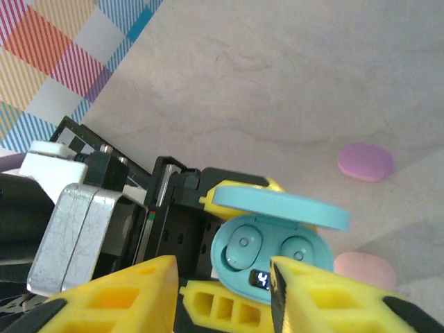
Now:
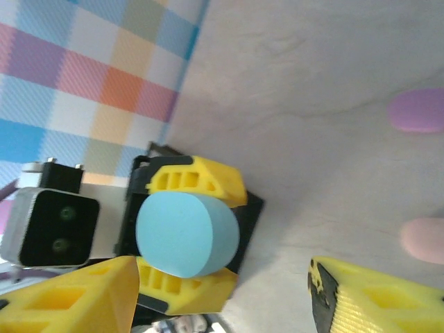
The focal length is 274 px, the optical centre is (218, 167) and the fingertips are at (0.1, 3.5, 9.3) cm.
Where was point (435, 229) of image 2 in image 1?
[362, 263]
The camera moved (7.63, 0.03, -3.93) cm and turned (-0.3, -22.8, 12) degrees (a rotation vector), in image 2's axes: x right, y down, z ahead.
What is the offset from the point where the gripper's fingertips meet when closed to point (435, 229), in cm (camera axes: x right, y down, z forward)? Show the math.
In image 1: (362, 263)
Lens distortion: small
Without the rotation = (362, 263) rotated by (0.3, 22.8, -12) degrees = (578, 241)
Shift in x = 578 - 435 = 143 px
Pixels from centre = 578 - 218 = 360 px
Depth = (focal length · move right - pixels from centre · move ahead) / shift = (274 · 7.63 - 360 · (-3.93)) / 143 = (2090.62 - (-1414.8)) / 143 = 3505.42 / 143 = 24.5 cm
Right of the camera ≈ 19.6 cm
Down from the camera ≈ 5.7 cm
From the fingertips = (right, down, depth) - fingertips = (19.6, 5.7, 24.5) - (0.1, 3.5, 9.3) = (19.5, 2.2, 15.2) cm
Between the fingers? no
